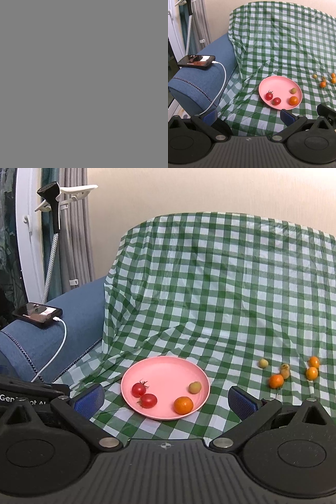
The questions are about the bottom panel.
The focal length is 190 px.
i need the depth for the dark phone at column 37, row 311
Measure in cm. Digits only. 41.1
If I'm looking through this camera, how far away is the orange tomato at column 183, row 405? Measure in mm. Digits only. 365
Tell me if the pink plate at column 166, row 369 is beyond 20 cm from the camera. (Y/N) Y
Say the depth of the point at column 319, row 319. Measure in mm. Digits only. 531
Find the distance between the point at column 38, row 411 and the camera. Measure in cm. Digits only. 7.2
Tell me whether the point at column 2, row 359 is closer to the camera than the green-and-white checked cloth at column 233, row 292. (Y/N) Y
